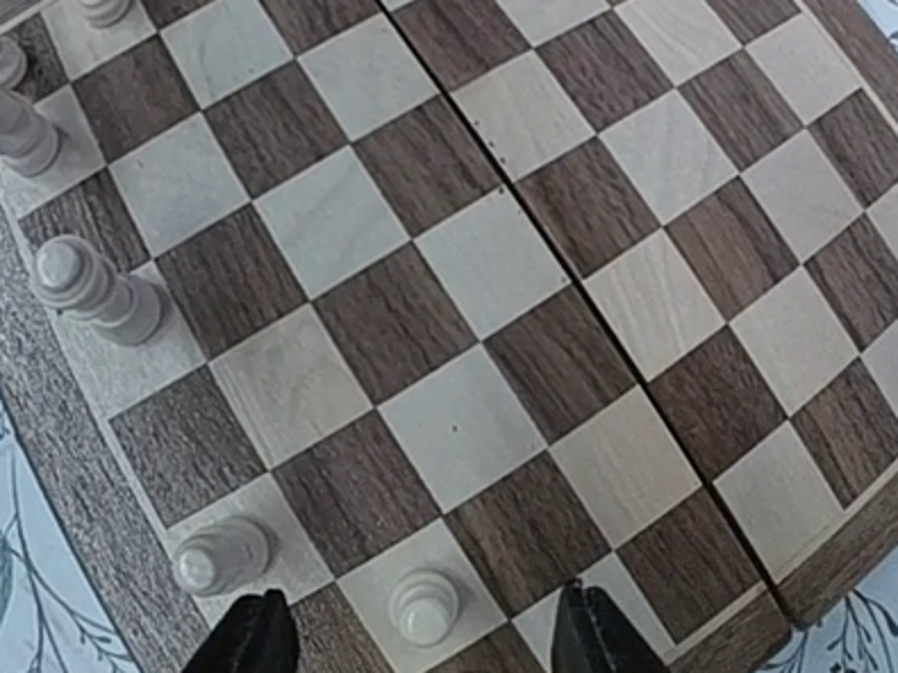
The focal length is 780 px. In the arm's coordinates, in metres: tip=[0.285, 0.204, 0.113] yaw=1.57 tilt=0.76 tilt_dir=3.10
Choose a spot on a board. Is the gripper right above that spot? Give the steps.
Board: pixel (574, 251)
Where the gripper would land: (406, 561)
Error right in the image ≈ 0.044 m
Error up in the image ≈ 0.075 m
Image right, in the arm's axes = (cos(yaw), sin(yaw)) = (cos(1.57), sin(1.57)) = (0.001, 1.000)
Image up, in the arm's axes = (-sin(yaw), cos(yaw)) = (-1.000, 0.001)
Move = error right × image right + error up × image up = 0.044 × (0.001, 1.000) + 0.075 × (-1.000, 0.001) = (-0.075, 0.044) m
Goal = tip + move = (0.285, 0.204) + (-0.075, 0.044) = (0.210, 0.248) m
Length of the move = √((-0.075)² + 0.044²) = 0.087 m
Lined up (within 0.02 m)? 0.087 ≥ 0.02, so no
